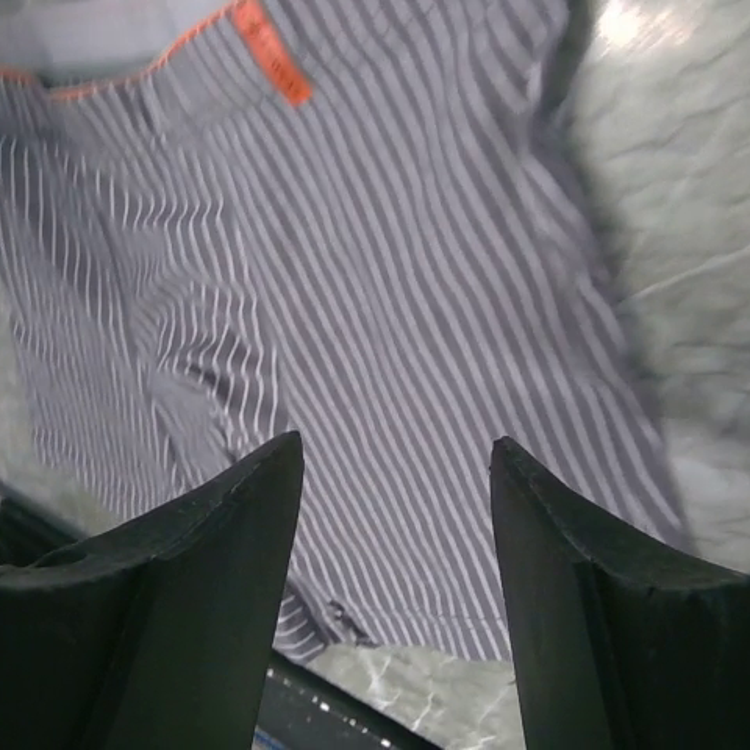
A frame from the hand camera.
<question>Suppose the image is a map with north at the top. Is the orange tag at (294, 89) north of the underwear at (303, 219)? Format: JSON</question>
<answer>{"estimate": "yes"}</answer>
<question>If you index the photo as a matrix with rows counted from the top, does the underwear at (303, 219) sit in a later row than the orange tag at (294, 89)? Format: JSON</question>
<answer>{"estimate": "yes"}</answer>
